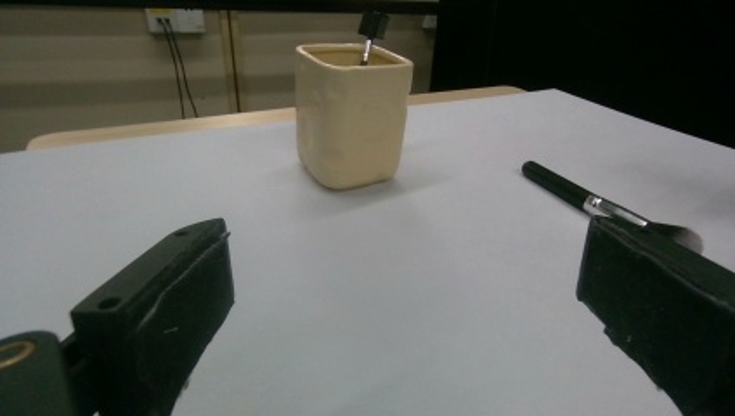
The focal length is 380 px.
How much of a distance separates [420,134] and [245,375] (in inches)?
13.82

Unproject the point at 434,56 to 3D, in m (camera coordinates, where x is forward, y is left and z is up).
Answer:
(1.450, -0.256, 0.586)

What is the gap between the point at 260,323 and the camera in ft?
0.70

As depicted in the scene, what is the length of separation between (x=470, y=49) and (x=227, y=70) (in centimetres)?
92.7

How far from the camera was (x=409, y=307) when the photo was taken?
0.23 meters

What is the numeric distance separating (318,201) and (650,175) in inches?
14.88

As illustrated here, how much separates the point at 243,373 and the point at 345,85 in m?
0.20

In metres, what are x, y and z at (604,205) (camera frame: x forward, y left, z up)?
(0.325, -0.205, 0.002)

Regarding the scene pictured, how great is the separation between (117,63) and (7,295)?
1.26 m

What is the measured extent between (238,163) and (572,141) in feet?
1.36

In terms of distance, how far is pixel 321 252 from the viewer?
0.27 meters

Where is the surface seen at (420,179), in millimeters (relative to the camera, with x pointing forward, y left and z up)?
(368, -51, 28)

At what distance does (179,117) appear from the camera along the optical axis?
1.39m

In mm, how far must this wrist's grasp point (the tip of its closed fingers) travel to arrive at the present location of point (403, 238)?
175

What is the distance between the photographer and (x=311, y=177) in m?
0.35

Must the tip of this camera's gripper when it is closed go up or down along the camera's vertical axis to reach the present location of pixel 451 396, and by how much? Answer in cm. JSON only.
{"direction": "down", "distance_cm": 8.6}

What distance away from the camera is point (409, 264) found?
0.26 metres

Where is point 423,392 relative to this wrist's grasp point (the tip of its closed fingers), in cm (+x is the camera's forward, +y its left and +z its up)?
(7.2, -1.8, -8.4)

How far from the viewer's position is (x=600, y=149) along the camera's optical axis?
0.47 m

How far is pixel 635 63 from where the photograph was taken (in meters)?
0.99

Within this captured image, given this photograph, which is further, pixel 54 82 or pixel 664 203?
pixel 54 82

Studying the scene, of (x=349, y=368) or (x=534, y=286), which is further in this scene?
(x=534, y=286)

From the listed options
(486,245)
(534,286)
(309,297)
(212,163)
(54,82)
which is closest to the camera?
(309,297)

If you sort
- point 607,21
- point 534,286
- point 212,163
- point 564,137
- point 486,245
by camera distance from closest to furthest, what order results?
point 534,286
point 486,245
point 212,163
point 564,137
point 607,21

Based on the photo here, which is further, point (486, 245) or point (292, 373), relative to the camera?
point (486, 245)

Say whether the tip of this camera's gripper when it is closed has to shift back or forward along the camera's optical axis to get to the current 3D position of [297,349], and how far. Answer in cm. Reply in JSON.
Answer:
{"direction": "forward", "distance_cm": 8.7}

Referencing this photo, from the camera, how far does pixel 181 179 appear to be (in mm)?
332
